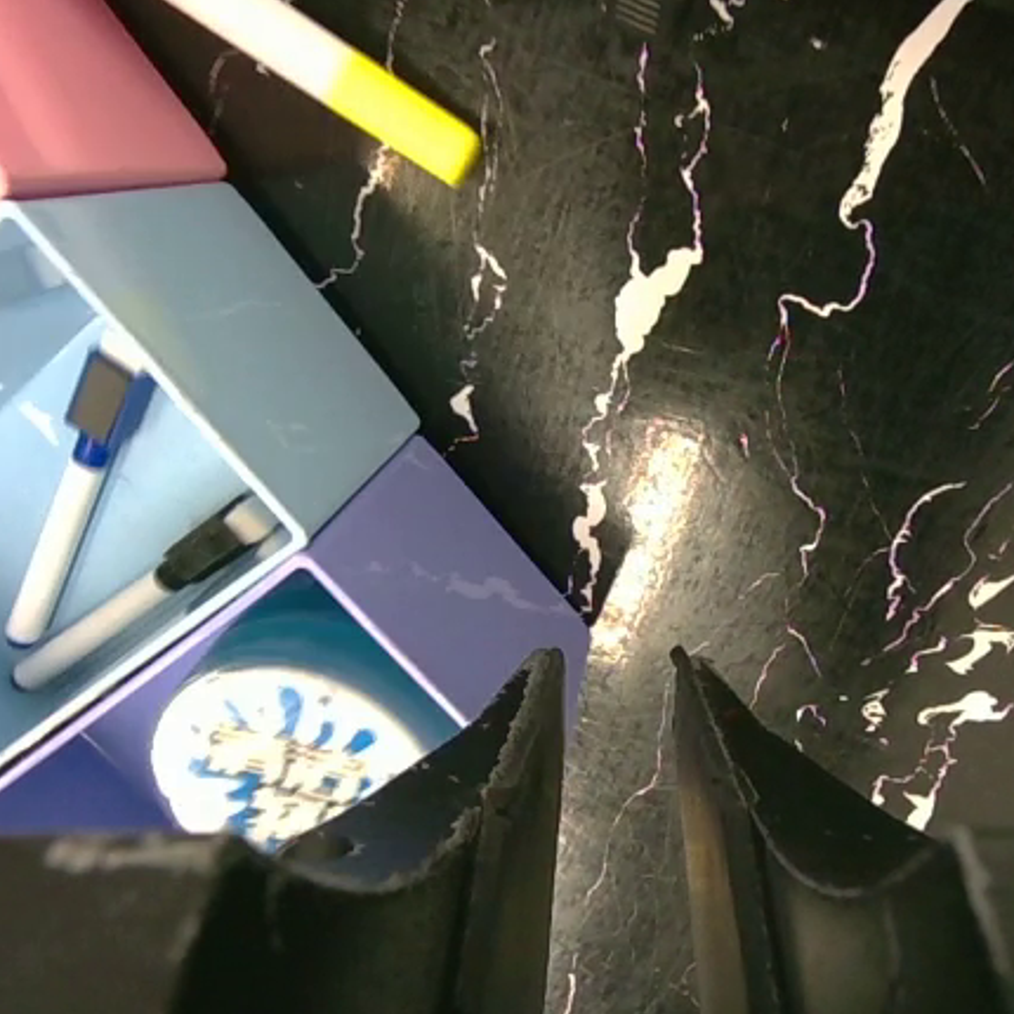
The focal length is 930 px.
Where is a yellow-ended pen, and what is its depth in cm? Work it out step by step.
Position in the image: (246, 12)
Edge pixels: (295, 83), (328, 32)
Size in pixels = √((328 − 295)² + (83 − 32)²) = 61 px
Actual size ≈ 1.3 cm
Distance = focal length × actual size ÷ size in pixels = 930 × 1.3 ÷ 61 = 19.8 cm
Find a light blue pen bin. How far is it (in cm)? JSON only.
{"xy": [272, 406], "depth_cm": 17.9}
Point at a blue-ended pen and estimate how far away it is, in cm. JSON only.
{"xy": [109, 399], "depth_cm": 23.1}
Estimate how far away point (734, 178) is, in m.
0.200
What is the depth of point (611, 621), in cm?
25.0
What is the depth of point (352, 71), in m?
0.189
